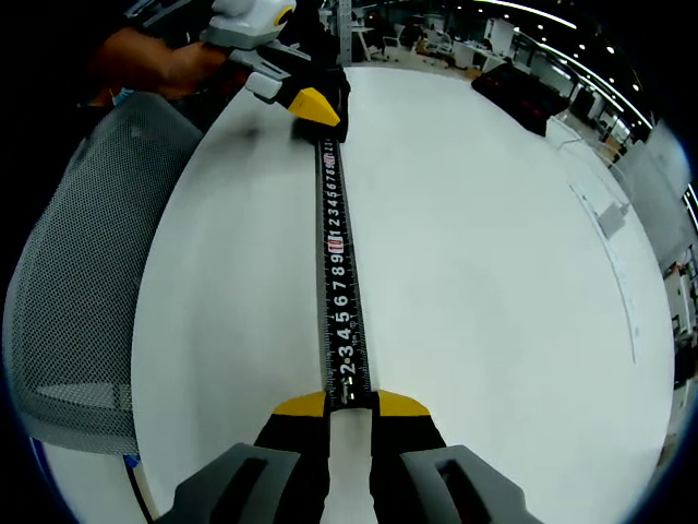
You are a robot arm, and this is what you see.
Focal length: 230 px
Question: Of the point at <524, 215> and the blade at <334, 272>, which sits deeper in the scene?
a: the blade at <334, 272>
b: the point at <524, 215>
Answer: b

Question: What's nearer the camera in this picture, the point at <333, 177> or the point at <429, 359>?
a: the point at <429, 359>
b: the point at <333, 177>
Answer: a

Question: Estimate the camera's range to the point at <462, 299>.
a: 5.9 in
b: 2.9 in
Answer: a

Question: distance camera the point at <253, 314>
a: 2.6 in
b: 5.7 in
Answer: b

